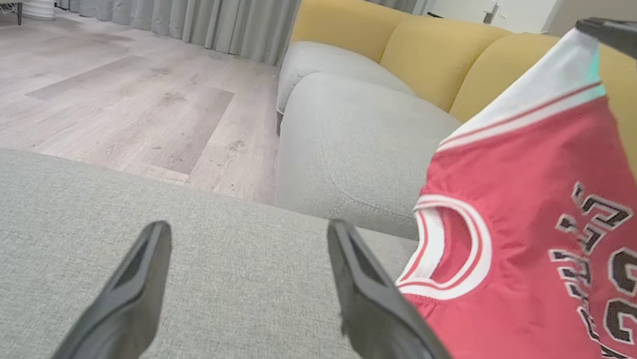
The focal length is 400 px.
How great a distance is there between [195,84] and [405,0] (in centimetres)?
205.9

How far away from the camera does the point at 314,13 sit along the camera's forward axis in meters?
2.66

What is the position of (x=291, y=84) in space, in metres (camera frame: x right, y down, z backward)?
(-0.125, -0.420, -1.803)

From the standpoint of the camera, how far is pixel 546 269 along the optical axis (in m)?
0.35

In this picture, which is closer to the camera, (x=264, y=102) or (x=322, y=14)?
(x=264, y=102)

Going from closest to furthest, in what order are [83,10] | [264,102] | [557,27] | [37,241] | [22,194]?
[37,241]
[22,194]
[557,27]
[264,102]
[83,10]

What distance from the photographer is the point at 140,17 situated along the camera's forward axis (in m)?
3.26

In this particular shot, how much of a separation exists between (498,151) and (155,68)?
7.337ft

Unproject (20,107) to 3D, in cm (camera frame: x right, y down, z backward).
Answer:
(-103.4, -25.7, -124.7)

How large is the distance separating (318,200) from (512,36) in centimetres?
122.0

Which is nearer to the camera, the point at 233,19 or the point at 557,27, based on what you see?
the point at 557,27

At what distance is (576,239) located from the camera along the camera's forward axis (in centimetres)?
36.0

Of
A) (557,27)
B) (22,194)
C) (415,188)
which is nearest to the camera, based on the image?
(22,194)

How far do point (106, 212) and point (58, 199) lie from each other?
1.63 inches

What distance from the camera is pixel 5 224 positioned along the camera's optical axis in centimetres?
24.8

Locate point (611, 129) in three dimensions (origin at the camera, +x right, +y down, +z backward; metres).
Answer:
(0.239, -0.040, -0.372)

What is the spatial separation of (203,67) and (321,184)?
2.26 m

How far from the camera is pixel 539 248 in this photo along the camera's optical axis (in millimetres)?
357

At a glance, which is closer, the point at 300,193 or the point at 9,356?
the point at 9,356

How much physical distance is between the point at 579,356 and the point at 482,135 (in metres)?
0.20

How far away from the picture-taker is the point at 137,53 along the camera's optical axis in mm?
2459

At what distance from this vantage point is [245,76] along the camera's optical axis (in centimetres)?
273.9

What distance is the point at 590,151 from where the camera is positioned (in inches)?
14.65
